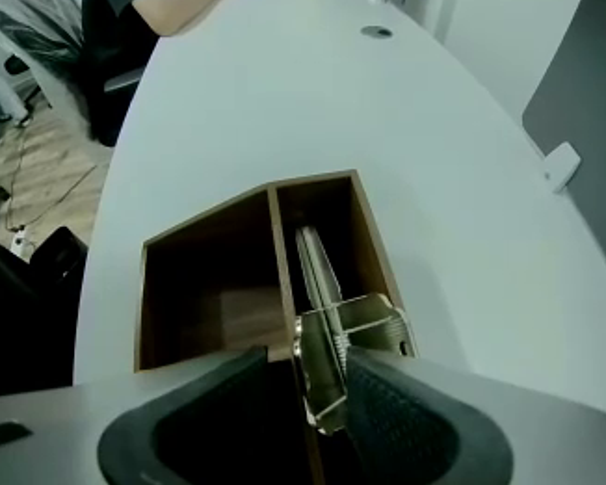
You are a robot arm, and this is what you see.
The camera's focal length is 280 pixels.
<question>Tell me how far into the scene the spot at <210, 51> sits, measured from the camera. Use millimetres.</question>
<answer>467 millimeters</answer>
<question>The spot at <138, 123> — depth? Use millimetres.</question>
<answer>375 millimeters</answer>
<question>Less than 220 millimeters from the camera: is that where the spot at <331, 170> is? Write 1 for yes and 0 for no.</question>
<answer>0</answer>
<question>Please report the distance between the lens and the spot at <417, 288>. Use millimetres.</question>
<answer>250 millimeters</answer>
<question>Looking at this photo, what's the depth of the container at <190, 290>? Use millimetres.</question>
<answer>254 millimeters</answer>
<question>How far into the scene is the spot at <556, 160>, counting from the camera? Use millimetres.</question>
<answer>271 millimeters</answer>
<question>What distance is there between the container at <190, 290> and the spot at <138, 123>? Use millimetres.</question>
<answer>301 millimeters</answer>
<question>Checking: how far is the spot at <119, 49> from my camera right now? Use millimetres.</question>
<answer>657 millimeters</answer>
